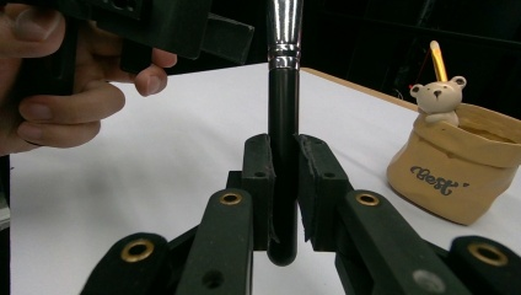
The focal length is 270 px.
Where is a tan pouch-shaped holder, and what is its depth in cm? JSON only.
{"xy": [452, 167], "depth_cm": 19.6}
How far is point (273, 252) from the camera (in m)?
0.098
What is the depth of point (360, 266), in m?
0.065
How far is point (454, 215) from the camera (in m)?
0.207
